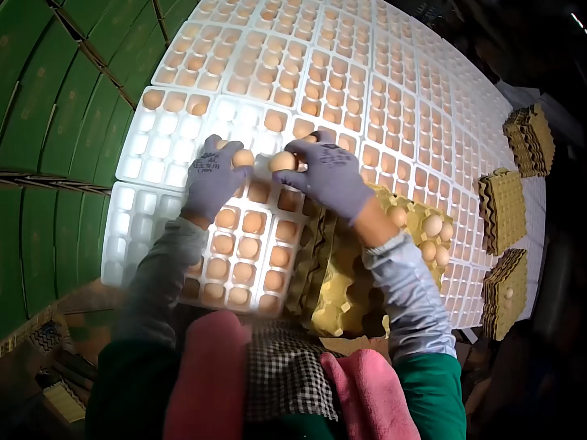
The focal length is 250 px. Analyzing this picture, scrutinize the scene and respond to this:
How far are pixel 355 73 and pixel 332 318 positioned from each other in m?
0.67

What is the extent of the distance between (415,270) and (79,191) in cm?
54.8

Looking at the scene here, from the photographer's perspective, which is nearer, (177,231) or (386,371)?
(386,371)

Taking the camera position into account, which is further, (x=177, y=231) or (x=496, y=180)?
(x=496, y=180)

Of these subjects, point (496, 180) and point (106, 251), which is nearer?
point (106, 251)

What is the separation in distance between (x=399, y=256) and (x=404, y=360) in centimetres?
13.9

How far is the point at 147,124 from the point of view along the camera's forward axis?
467mm

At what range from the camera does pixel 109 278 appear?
452 mm

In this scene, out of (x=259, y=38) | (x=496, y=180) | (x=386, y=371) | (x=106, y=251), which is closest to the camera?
(x=386, y=371)

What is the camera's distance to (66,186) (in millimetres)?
272

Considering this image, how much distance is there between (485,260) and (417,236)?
0.65 metres

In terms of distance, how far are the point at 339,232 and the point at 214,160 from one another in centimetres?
23.2

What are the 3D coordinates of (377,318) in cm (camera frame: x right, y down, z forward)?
(16.1, 18.3, 42.0)

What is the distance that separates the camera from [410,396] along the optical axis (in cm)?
21.2

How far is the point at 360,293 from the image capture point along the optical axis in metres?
0.42

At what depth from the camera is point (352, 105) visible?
61.6 cm

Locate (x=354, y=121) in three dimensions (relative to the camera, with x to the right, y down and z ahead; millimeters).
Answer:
(170, -265, 622)

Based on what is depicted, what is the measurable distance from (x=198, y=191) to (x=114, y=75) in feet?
0.97

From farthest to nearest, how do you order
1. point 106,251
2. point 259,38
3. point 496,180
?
point 496,180 > point 259,38 > point 106,251

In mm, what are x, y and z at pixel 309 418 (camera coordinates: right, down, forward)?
(21, 185, 176)

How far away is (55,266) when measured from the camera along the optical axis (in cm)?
25.5

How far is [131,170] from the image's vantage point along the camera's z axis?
0.46 m

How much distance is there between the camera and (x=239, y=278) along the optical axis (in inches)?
21.97
